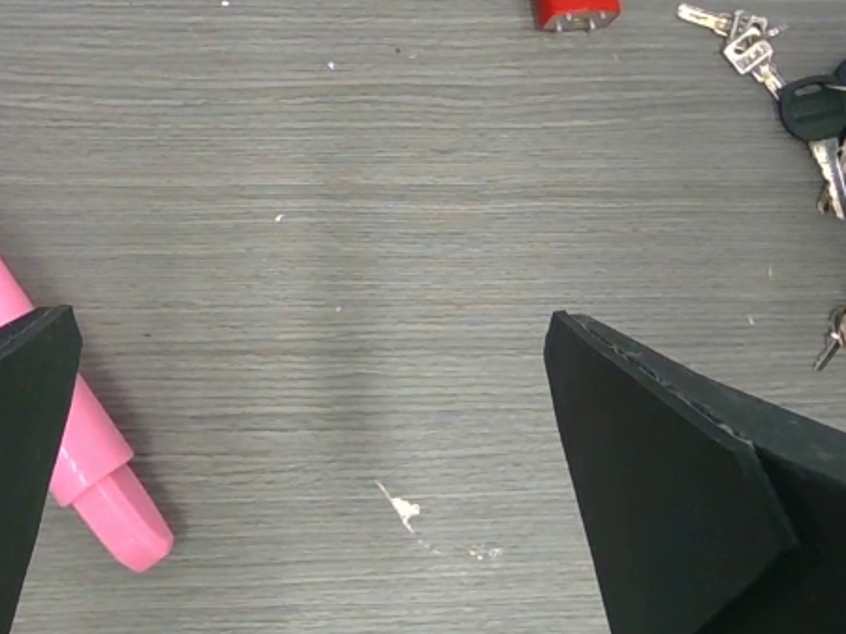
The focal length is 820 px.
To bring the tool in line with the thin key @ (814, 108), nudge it right.
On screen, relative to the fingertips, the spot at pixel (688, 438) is lower.
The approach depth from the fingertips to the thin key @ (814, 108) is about 18.5 cm.
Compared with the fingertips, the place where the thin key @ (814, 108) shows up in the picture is higher.
